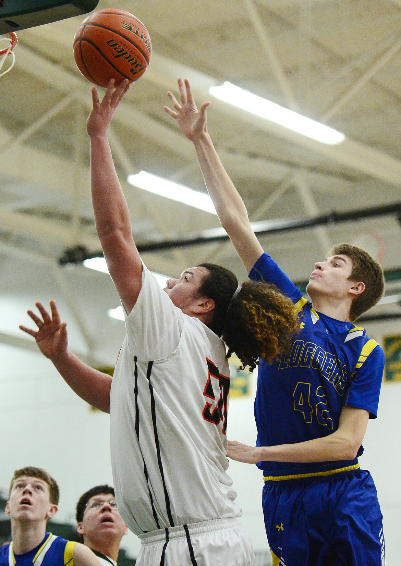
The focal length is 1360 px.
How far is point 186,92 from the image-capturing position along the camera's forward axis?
7.36 m

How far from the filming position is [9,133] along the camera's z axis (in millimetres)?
24858

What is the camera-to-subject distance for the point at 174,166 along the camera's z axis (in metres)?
27.6

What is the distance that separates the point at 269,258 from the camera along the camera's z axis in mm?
7117

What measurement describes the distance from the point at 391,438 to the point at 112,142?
8.48 m

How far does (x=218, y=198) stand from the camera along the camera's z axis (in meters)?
7.17

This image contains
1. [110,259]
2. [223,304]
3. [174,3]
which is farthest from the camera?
[174,3]

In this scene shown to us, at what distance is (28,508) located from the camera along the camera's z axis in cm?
976

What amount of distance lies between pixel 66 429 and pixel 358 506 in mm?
28350

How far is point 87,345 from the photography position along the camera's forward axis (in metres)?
33.3

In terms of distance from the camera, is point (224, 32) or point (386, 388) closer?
point (224, 32)

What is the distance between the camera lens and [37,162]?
25.0 m

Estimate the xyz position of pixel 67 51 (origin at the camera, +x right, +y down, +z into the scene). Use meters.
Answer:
(-2.13, -3.69, 21.75)

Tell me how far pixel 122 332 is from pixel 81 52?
87.9 ft

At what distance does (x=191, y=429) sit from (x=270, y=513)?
150cm

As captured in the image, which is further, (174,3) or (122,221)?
(174,3)

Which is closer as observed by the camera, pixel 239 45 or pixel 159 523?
pixel 159 523

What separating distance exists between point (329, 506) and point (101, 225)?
1.95 meters

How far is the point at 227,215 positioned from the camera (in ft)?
23.1

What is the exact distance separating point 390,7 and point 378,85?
136 inches

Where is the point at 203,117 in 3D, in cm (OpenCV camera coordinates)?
(2, -88, 721)

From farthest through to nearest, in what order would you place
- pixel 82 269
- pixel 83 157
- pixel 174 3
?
pixel 82 269 → pixel 83 157 → pixel 174 3

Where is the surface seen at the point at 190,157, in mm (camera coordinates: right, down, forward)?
(-196, -2438, 26486)
